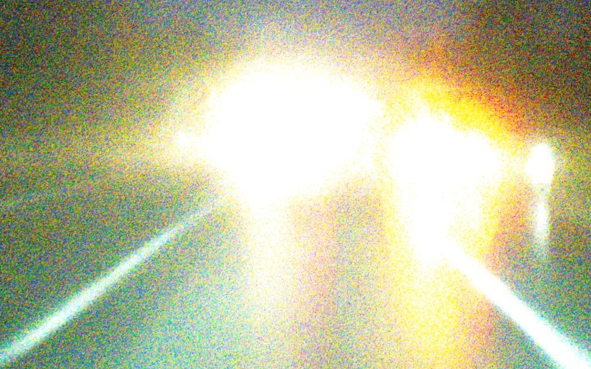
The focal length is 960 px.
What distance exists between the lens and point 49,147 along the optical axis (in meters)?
46.6

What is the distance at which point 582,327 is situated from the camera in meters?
7.35

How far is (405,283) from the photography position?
31.5 feet

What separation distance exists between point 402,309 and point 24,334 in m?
3.09

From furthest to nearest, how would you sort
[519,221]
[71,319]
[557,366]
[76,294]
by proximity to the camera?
[519,221], [76,294], [71,319], [557,366]

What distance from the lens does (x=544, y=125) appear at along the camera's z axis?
26.6 metres

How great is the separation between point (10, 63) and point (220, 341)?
45.0 meters

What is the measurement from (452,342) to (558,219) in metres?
20.5

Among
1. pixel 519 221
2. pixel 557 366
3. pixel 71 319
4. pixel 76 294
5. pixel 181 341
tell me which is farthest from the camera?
pixel 519 221

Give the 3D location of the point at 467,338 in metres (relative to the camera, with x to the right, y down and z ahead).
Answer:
(1.26, 1.08, 7.04)

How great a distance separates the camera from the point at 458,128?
24748 millimetres

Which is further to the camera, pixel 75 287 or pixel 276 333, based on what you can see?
pixel 75 287

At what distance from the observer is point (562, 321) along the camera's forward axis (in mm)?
7448

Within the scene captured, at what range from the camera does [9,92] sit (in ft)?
157

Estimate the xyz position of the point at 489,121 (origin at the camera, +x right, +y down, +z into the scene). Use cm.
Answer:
(503, -155, 2462)

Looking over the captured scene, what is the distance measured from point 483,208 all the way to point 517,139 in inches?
121

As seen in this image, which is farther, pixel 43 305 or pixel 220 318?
pixel 43 305

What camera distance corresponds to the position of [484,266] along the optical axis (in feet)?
35.2

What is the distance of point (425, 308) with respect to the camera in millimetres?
8304

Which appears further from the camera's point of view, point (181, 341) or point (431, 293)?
point (431, 293)

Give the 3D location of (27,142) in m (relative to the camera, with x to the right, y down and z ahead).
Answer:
(-12.37, -1.85, 45.38)

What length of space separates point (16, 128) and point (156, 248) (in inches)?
1410

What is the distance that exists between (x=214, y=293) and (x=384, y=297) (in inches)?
61.3
